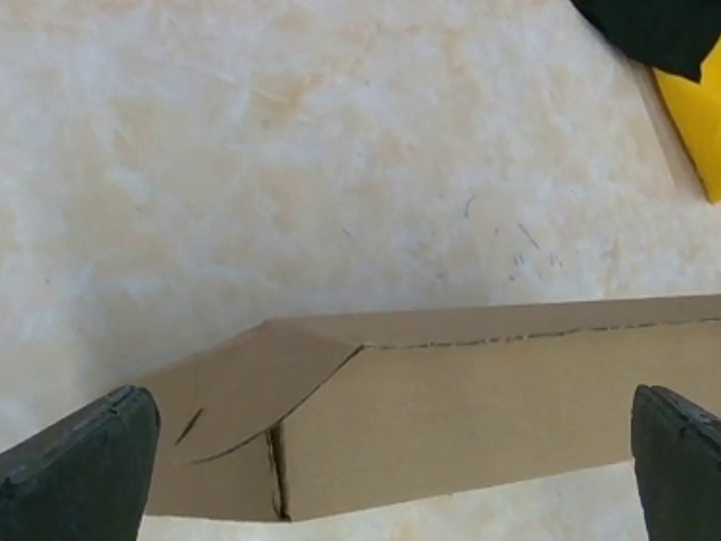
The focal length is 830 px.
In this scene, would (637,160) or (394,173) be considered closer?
(394,173)

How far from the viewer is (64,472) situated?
0.108m

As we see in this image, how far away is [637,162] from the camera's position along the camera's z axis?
2.251 ft

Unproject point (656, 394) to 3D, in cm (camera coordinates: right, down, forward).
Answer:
(5.1, 2.1, 13.9)

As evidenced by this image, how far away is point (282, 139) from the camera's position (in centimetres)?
51.1

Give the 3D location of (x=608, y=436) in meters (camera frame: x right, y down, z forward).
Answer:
(0.101, 0.068, 0.331)

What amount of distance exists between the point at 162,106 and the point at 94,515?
15.21 inches

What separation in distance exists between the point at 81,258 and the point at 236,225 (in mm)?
90

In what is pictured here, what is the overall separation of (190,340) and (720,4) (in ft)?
1.890

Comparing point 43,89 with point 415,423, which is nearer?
point 415,423

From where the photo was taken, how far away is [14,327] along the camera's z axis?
1.323 feet

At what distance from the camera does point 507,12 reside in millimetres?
653

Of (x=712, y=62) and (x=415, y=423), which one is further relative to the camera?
(x=712, y=62)

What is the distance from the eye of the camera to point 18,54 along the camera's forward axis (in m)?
0.442

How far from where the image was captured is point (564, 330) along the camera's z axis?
0.283 meters

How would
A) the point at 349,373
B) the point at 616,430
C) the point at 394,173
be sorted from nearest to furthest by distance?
the point at 349,373
the point at 616,430
the point at 394,173

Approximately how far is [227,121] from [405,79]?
5.64 inches

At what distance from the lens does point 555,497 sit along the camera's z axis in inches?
21.52

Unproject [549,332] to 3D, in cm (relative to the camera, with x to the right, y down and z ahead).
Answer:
(6.4, 2.1, 27.6)

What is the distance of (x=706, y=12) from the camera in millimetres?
731

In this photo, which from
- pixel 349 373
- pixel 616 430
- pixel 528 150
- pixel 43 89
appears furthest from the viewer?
pixel 528 150

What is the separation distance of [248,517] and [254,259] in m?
0.234

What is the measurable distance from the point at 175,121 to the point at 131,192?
53 millimetres
